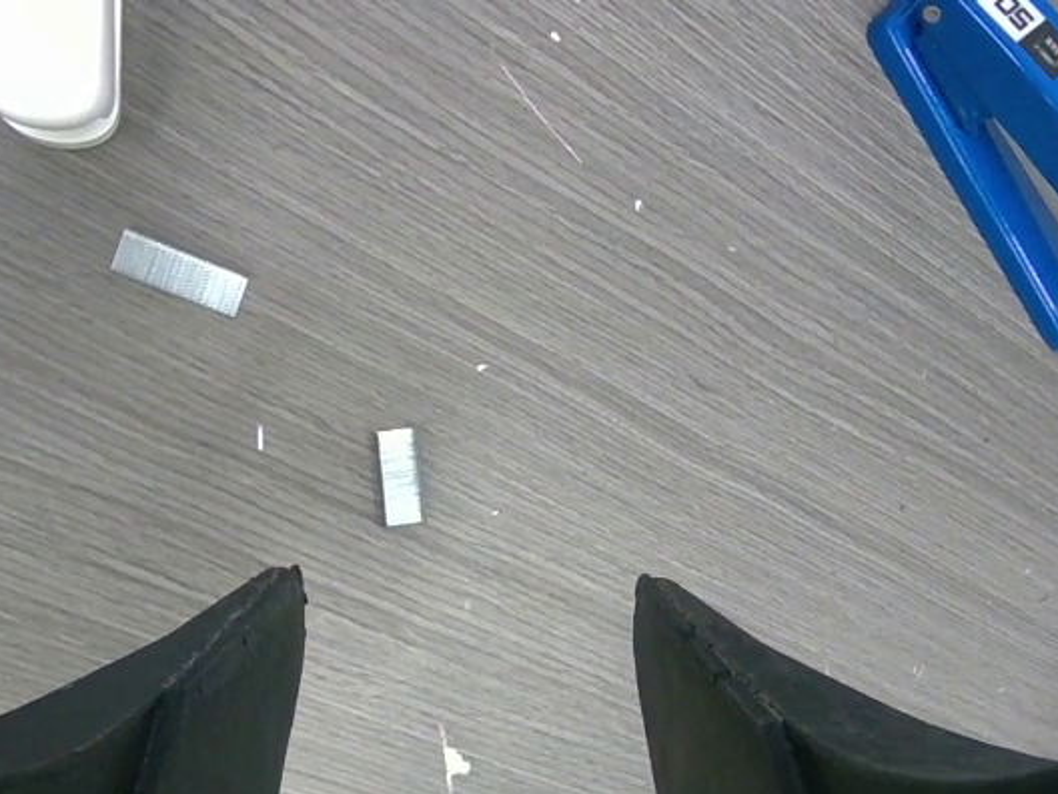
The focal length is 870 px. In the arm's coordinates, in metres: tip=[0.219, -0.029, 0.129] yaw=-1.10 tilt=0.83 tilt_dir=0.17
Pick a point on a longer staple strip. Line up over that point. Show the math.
Longer staple strip: pixel (159, 265)
Spot straight below the gripper: (350, 511)
Error right in the image ≈ -0.052 m
Error up in the image ≈ 0.069 m
Image right, in the arm's axes = (cos(yaw), sin(yaw)) = (cos(-1.10), sin(-1.10)) = (0.454, -0.891)
Image up, in the arm's axes = (-sin(yaw), cos(yaw)) = (0.891, 0.454)
Move = error right × image right + error up × image up = -0.052 × (0.454, -0.891) + 0.069 × (0.891, 0.454) = (0.038, 0.078) m
Target = tip + move = (0.219, -0.029) + (0.038, 0.078) = (0.257, 0.049) m
Length of the move = √(0.038² + 0.078²) = 0.087 m
Lined up before the move (within 0.02 m)? 0.087 ≥ 0.02, so no
